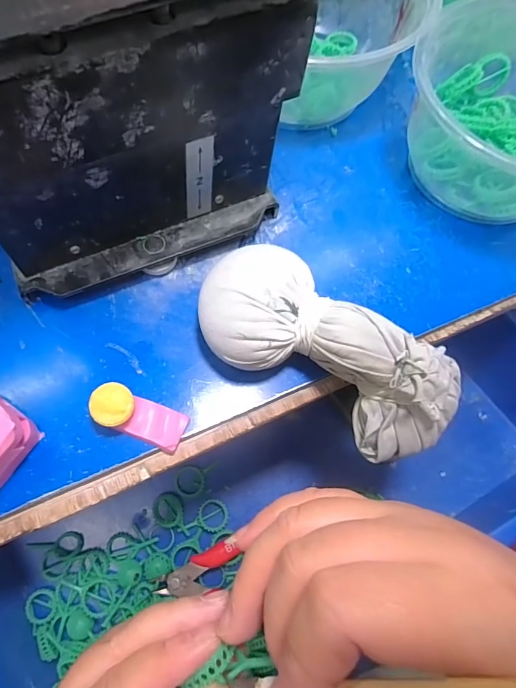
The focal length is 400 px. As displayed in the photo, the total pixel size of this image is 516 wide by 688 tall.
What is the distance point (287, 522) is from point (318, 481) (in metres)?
0.208

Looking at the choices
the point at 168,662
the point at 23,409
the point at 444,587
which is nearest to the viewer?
the point at 444,587

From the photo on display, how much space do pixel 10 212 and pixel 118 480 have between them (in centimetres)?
13.7

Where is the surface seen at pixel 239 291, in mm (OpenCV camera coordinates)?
(-11, -25, 196)

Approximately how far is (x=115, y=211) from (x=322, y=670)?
0.202 m

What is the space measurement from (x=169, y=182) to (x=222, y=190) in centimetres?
3.5

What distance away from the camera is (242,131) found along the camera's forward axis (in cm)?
20.0

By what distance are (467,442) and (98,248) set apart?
0.329 metres

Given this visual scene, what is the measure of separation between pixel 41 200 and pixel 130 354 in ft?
0.286

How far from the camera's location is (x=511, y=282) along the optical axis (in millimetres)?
261

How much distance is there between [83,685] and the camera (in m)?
0.128

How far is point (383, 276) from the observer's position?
0.254m

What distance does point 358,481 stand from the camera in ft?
1.124

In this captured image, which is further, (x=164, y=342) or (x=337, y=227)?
(x=337, y=227)

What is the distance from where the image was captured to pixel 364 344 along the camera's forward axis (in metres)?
0.193

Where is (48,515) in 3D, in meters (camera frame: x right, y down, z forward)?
(-0.104, 0.085, 0.182)

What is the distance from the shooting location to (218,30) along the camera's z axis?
0.151 m

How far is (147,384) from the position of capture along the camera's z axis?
0.693 feet

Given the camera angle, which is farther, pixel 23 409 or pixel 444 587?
pixel 23 409

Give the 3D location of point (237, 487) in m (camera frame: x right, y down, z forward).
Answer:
(-0.020, 0.117, 0.325)

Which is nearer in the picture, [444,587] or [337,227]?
[444,587]

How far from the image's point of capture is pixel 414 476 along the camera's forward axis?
1.144 feet

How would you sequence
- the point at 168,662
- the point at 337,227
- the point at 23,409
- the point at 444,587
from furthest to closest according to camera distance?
1. the point at 337,227
2. the point at 23,409
3. the point at 168,662
4. the point at 444,587
